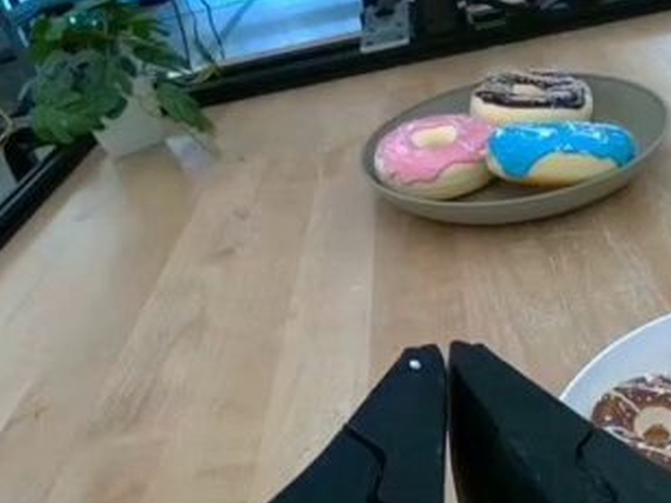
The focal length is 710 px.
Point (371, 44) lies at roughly 71.8 centimeters from the camera.
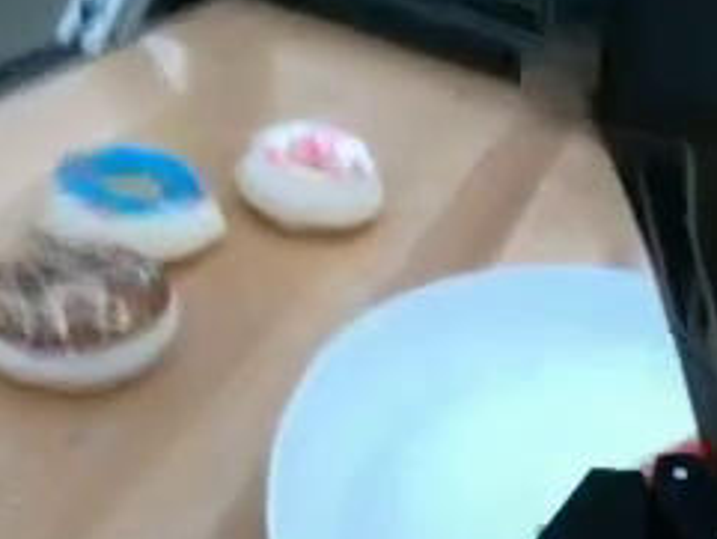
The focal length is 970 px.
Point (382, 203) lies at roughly 34.9 centimeters from the camera.
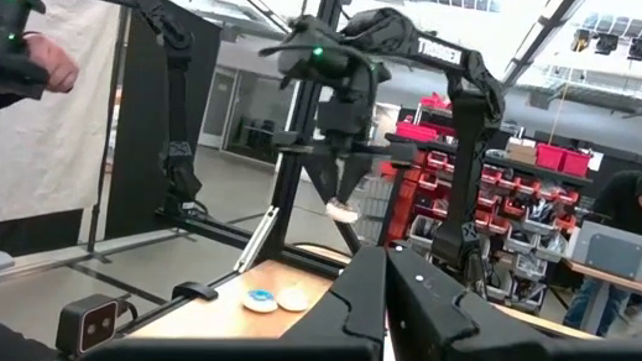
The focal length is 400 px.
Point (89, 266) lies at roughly 243.7 centimeters from the camera.
